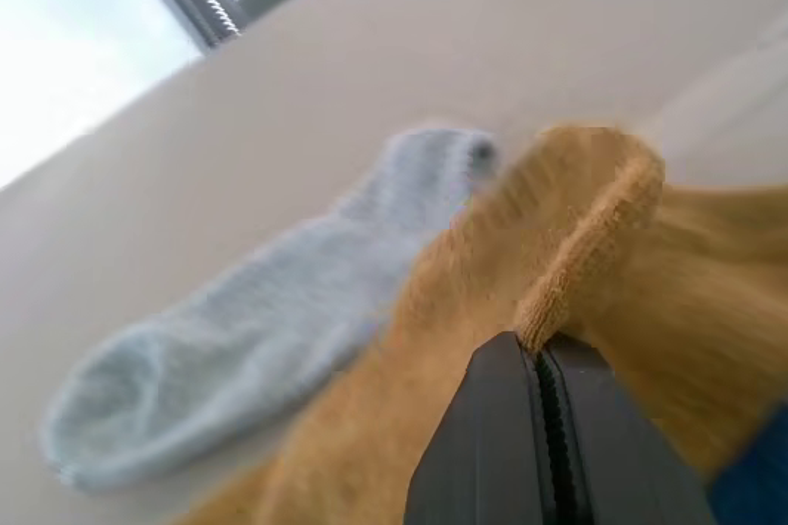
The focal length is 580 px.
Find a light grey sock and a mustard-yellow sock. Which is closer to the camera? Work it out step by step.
Light grey sock: at (250, 337), depth ~ 21.7 cm
Mustard-yellow sock: at (592, 265), depth ~ 10.1 cm
Comparison: 10.1 < 21.7
Answer: mustard-yellow sock
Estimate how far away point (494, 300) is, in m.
0.130
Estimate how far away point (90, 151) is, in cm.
47.8
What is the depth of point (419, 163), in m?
0.240
